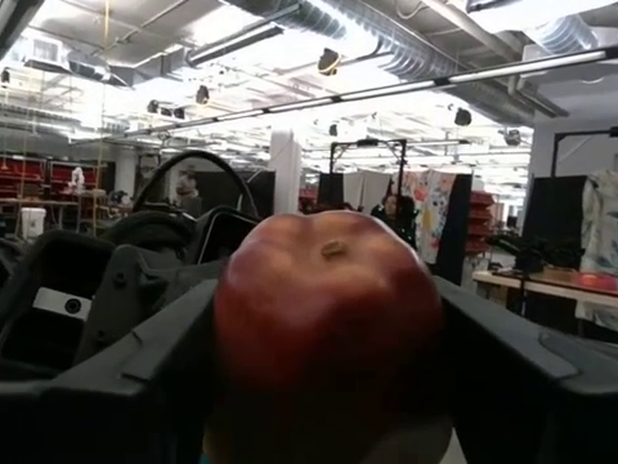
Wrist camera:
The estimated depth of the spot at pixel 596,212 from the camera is 3.5 meters.
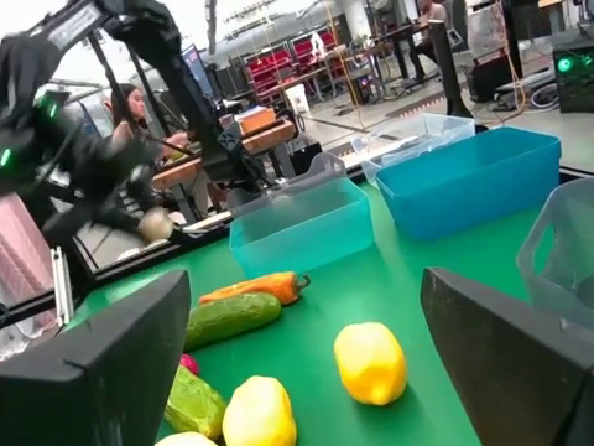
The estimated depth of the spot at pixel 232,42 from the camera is 4.4 meters.
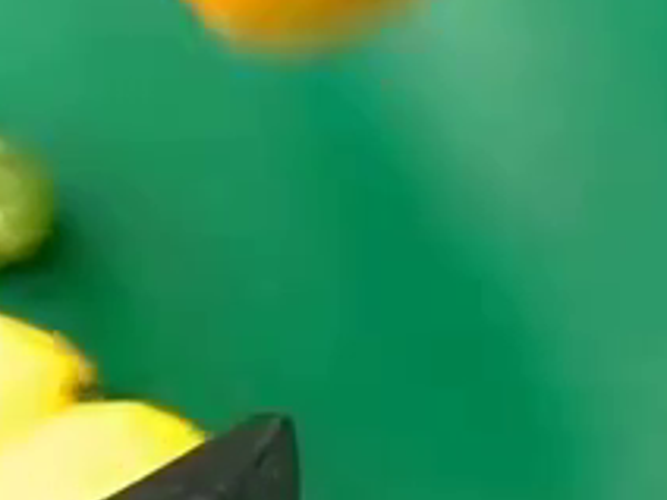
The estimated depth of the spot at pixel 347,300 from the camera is 0.3 meters.
